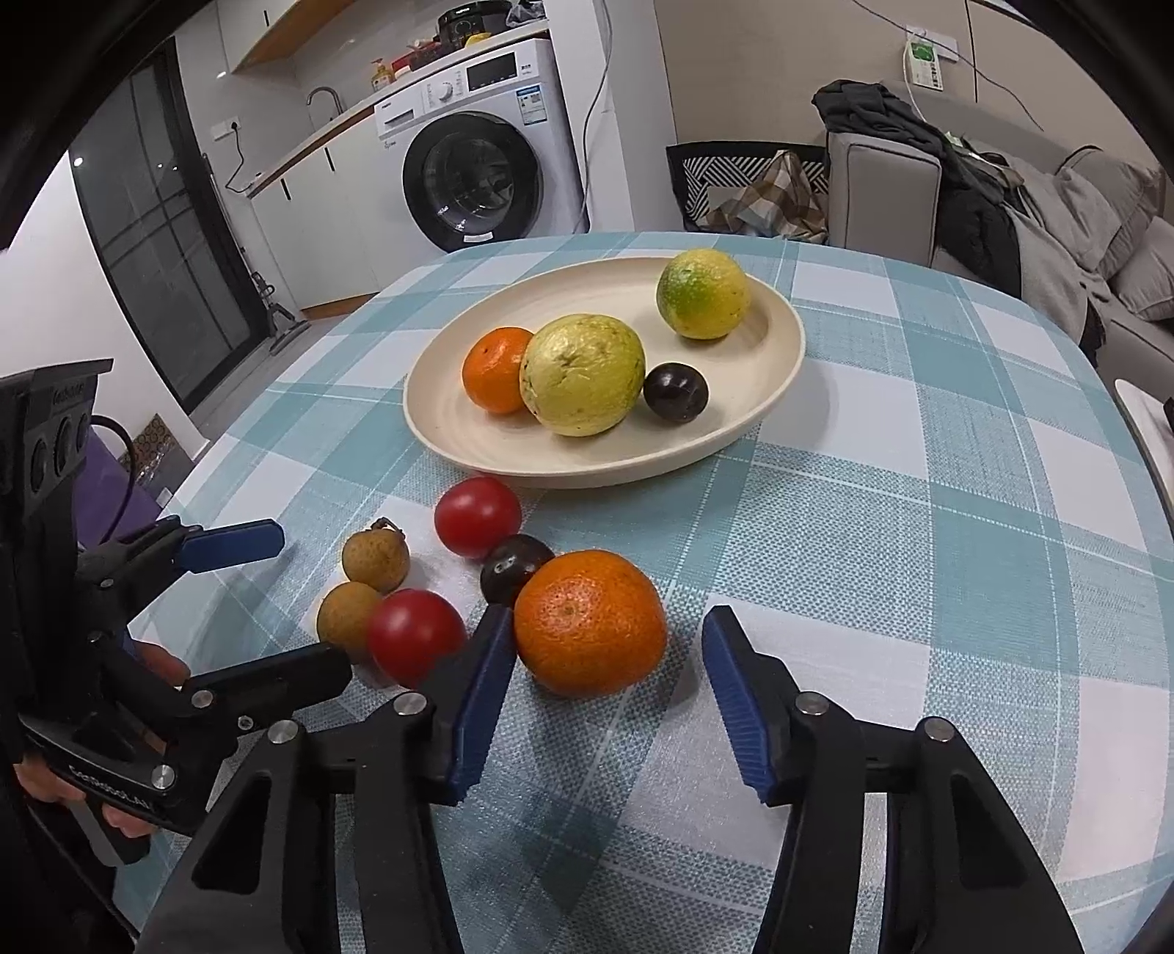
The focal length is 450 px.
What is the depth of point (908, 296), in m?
0.249
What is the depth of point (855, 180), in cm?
54.7
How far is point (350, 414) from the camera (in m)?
0.255
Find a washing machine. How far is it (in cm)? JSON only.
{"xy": [478, 153], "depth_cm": 105.4}
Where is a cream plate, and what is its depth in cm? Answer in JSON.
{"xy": [748, 369], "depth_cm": 20.4}
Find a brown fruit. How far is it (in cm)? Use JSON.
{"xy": [376, 558], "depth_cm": 14.3}
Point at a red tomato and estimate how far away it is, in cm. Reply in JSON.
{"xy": [478, 511], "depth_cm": 14.5}
